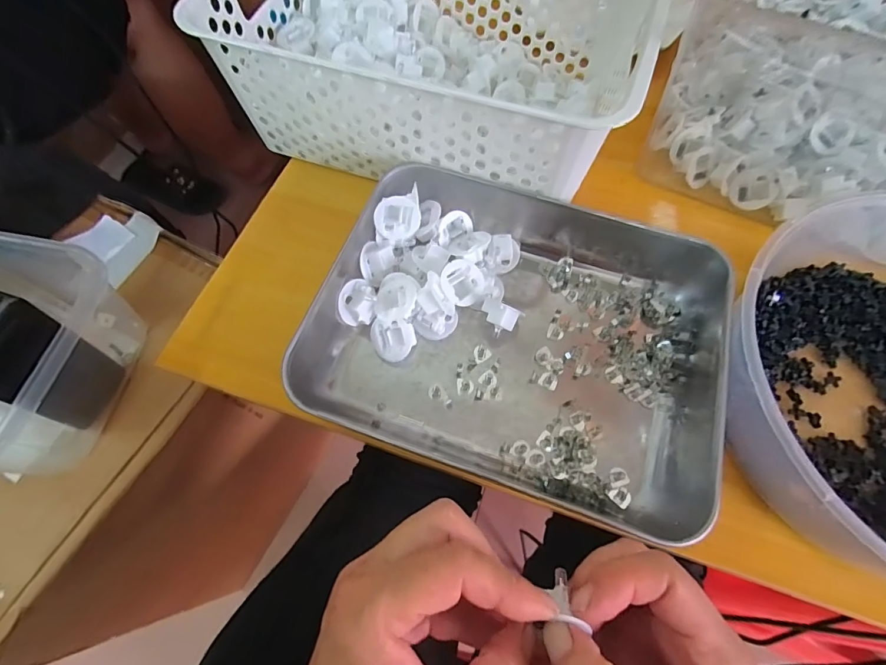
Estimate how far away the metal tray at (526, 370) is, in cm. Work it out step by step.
Opposite edges: (295, 332), (721, 492)
Actual size ≈ 31.5 cm
Apparent size = √((721 - 295)² + (492 - 332)²) = 455 px
Focal length ≈ 430 px
Distance from the camera = focal length · actual size / apparent size = 430 · 31.5 / 455 = 29.8 cm
